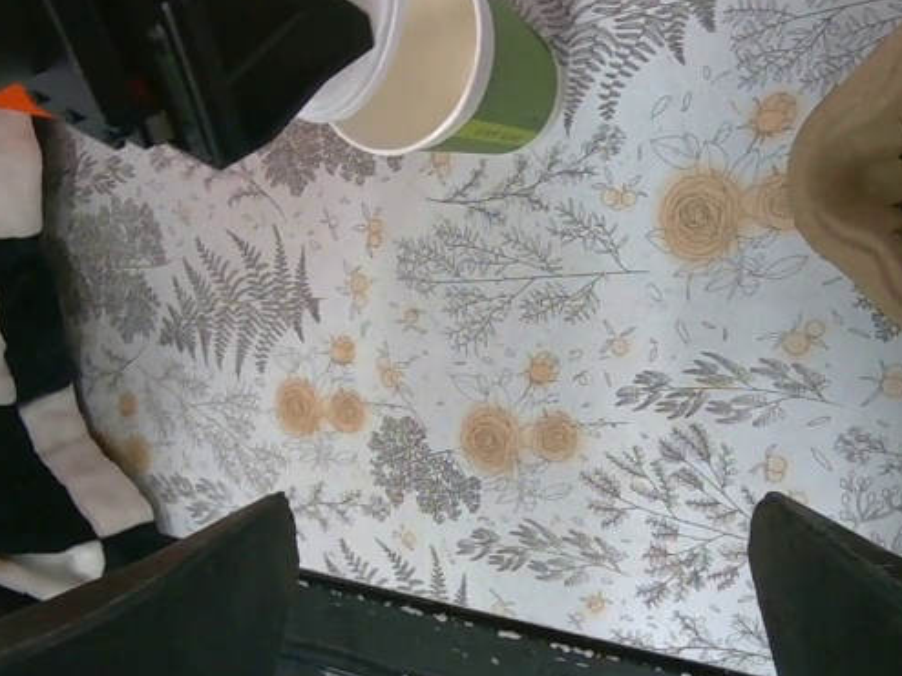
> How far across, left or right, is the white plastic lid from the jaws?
Left: 7.5 centimetres.
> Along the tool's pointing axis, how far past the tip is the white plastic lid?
20.8 centimetres.
